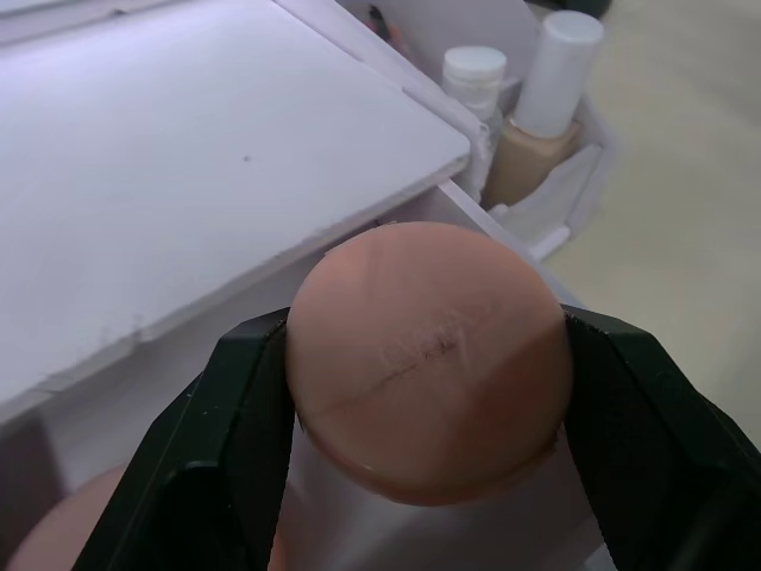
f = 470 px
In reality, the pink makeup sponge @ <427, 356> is 5.0 cm wide.
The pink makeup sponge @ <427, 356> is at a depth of 8.0 cm.
